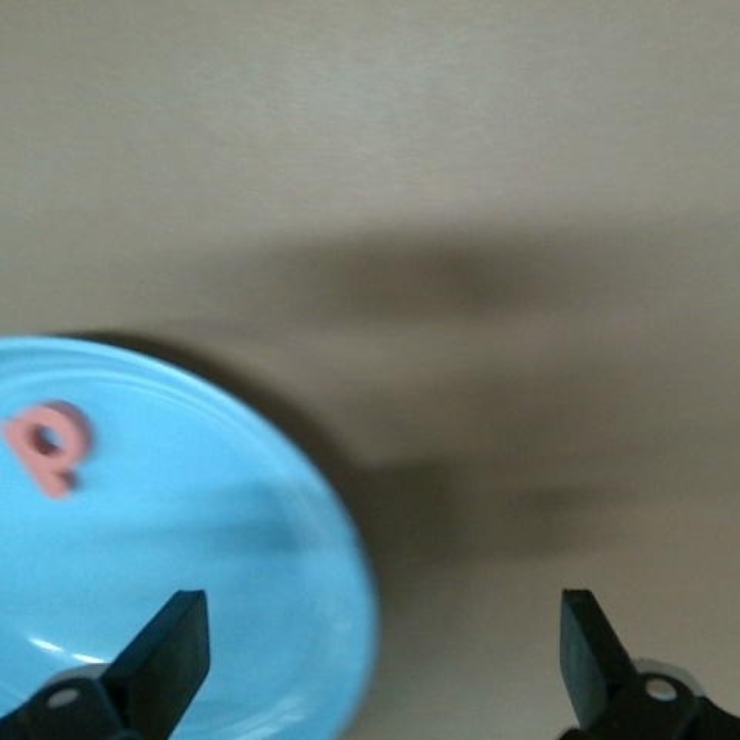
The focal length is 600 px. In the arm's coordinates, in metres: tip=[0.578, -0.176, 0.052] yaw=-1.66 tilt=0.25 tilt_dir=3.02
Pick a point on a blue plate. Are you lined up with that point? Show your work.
Blue plate: pixel (219, 603)
Going straight down, the gripper lands at: (396, 493)
Error right in the picture ≈ -0.070 m
Error up in the picture ≈ -0.042 m
Picture right, in the arm's axes = (cos(yaw), sin(yaw)) = (cos(-1.66), sin(-1.66)) = (-0.089, -0.996)
Picture up, in the arm's axes = (-sin(yaw), cos(yaw)) = (0.996, -0.089)
Move = error right × picture right + error up × picture up = -0.070 × (-0.089, -0.996) + (-0.042) × (0.996, -0.089) = (-0.036, 0.073) m
Target = tip + move = (0.578, -0.176) + (-0.036, 0.073) = (0.542, -0.103) m
Length of the move = √((-0.036)² + 0.073²) = 0.081 m
Lined up (within 0.02 m)? 0.081 ≥ 0.02, so no
